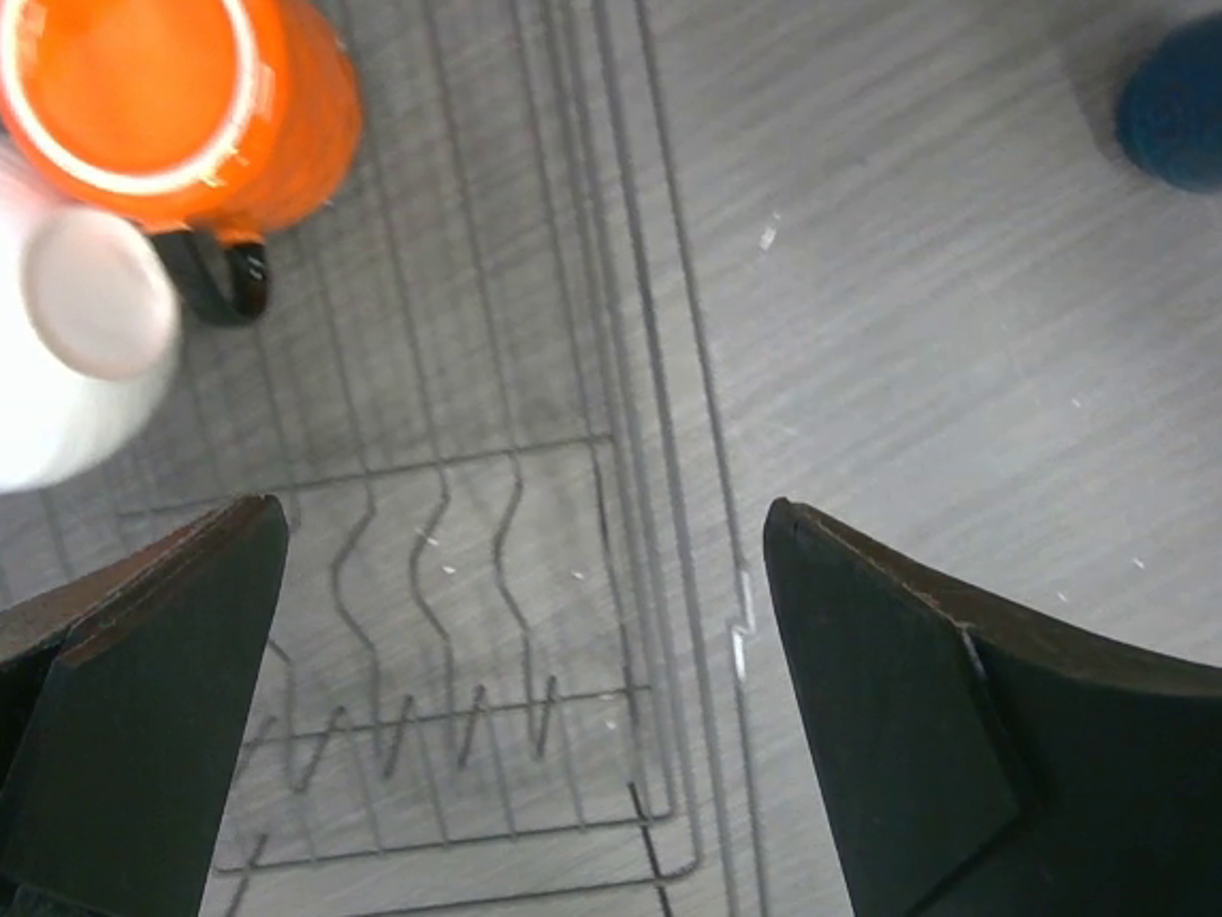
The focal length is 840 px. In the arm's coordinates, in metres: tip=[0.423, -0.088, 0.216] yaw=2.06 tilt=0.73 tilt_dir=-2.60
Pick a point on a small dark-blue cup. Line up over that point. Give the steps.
Small dark-blue cup: at (1171, 97)
Going straight down, the gripper lands at: (547, 381)
Offset right in the picture ≈ 0.217 m
Offset up in the picture ≈ 0.106 m
Picture right, in the arm's axes = (cos(yaw), sin(yaw)) = (cos(2.06), sin(2.06)) = (-0.470, 0.883)
Picture up, in the arm's axes = (-sin(yaw), cos(yaw)) = (-0.883, -0.470)
Move = offset right · picture right + offset up · picture up = 0.217 · (-0.470, 0.883) + 0.106 · (-0.883, -0.470) = (-0.196, 0.142) m
New position = tip + move = (0.423, -0.088) + (-0.196, 0.142) = (0.227, 0.054) m
Length of the move = √((-0.196)² + 0.142²) = 0.242 m
Already lined up (within 0.02 m)? 0.242 ≥ 0.02, so no
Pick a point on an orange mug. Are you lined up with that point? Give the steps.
Orange mug: at (171, 86)
Going straight down, the gripper lands at: (547, 381)
Offset right in the picture ≈ -0.100 m
Offset up in the picture ≈ 0.093 m
Picture right, in the arm's axes = (cos(yaw), sin(yaw)) = (cos(2.06), sin(2.06)) = (-0.470, 0.883)
Picture up, in the arm's axes = (-sin(yaw), cos(yaw)) = (-0.883, -0.470)
Move = offset right · picture right + offset up · picture up = -0.100 · (-0.470, 0.883) + 0.093 · (-0.883, -0.470) = (-0.035, -0.132) m
New position = tip + move = (0.423, -0.088) + (-0.035, -0.132) = (0.388, -0.220) m
Length of the move = √((-0.035)² + (-0.132)²) = 0.137 m
Lined up (within 0.02 m)? 0.137 ≥ 0.02, so no
